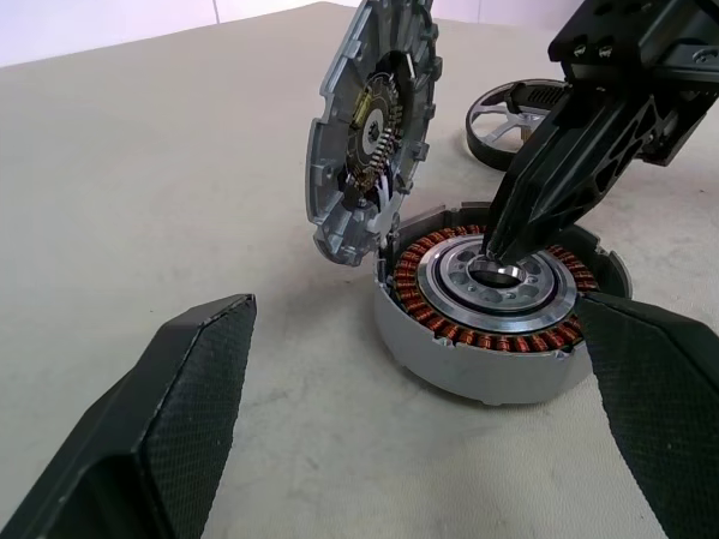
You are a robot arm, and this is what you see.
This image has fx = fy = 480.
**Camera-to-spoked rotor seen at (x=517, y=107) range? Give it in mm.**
That's 241 mm.

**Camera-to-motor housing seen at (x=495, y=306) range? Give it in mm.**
That's 136 mm.

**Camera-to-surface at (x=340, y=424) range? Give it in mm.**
That's 129 mm.

